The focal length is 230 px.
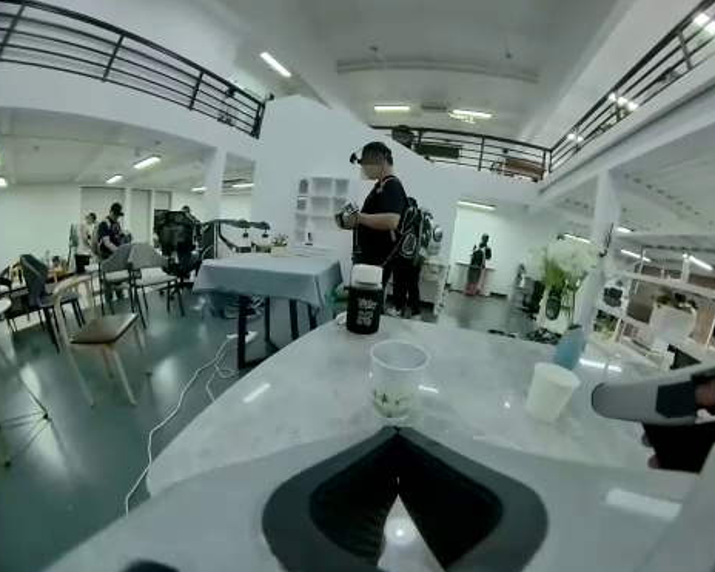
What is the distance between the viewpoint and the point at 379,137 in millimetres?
3535

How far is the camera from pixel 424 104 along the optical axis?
4.802 metres

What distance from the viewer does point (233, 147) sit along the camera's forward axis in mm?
3834

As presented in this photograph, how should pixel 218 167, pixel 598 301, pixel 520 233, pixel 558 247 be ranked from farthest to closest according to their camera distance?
pixel 520 233 → pixel 218 167 → pixel 598 301 → pixel 558 247

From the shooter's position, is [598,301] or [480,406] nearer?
[480,406]

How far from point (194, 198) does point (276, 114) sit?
221.1 centimetres

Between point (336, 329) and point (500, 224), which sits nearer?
point (336, 329)

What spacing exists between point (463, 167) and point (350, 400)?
17.782 ft

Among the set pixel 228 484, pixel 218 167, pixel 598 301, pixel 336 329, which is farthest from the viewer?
pixel 218 167

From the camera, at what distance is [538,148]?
377.6 cm

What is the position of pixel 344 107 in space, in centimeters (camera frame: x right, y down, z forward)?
(-48.2, -459.9, 538.6)

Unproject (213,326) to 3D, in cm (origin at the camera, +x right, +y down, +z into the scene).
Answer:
(-148.3, 37.6, 224.5)

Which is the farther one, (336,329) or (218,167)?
(218,167)

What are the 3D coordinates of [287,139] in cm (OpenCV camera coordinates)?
(-133.5, -266.7, 398.5)

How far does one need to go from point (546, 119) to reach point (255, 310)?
6.766m

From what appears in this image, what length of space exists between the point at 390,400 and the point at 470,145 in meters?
5.856

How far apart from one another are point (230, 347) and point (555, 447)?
2.158 meters

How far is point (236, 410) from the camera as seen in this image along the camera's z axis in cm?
26.4

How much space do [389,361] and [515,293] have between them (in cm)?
561.9

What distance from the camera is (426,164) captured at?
344.4 cm

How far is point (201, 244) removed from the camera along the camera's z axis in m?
3.368

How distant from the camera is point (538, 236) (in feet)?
14.232

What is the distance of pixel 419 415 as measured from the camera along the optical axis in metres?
0.276
